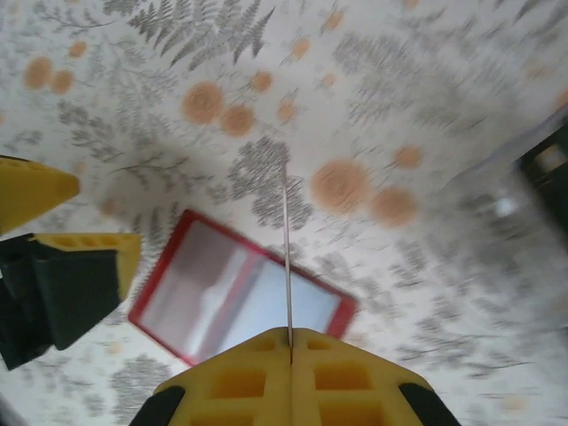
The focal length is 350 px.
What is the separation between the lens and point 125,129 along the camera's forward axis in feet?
1.076

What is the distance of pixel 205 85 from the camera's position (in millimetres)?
312

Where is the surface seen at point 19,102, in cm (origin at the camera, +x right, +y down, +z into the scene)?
(-29.2, -12.1, 37.6)

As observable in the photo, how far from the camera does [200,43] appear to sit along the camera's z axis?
0.322 meters

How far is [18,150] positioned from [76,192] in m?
0.159

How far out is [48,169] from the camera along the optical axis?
0.834 feet

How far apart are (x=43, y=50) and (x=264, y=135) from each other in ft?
0.964

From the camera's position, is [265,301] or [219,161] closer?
[265,301]

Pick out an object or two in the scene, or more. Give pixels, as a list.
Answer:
- credit card [286,240]

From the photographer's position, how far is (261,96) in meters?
0.294

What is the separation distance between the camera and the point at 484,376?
0.213 meters

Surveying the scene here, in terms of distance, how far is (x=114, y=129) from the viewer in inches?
13.06

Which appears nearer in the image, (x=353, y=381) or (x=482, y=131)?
(x=353, y=381)

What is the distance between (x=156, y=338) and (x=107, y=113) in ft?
0.721

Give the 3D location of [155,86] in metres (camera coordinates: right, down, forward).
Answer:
(-0.124, -0.120, 0.327)

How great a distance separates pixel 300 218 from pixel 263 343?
0.186 meters

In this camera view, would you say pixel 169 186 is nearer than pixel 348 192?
No

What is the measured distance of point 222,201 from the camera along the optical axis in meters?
0.285
